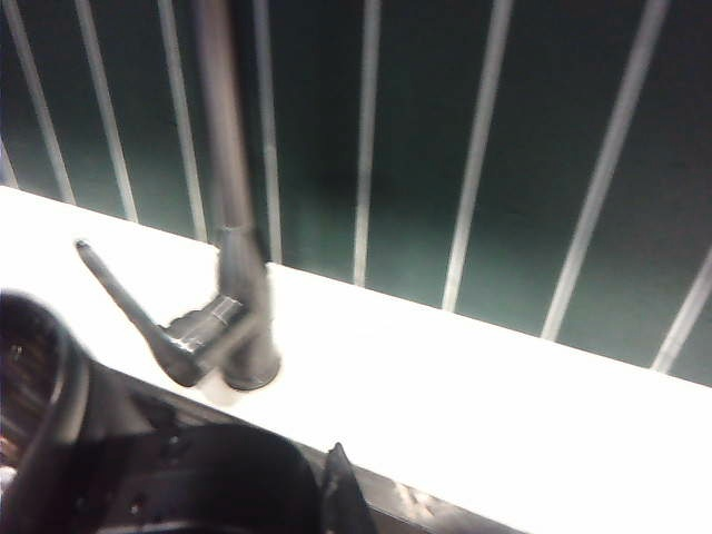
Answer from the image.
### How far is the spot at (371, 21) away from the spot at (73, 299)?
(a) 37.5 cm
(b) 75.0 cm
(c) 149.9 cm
a

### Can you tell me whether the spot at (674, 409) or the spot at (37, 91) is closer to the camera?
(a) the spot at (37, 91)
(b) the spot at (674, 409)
b

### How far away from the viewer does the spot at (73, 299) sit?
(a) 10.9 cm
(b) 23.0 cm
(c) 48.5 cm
c

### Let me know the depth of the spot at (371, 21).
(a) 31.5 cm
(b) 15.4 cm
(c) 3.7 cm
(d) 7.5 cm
a

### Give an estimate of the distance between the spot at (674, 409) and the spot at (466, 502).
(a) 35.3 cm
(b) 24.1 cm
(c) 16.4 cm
c

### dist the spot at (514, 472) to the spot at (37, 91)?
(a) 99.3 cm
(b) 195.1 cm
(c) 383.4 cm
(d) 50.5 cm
d

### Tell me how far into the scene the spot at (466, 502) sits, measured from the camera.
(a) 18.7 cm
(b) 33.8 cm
b

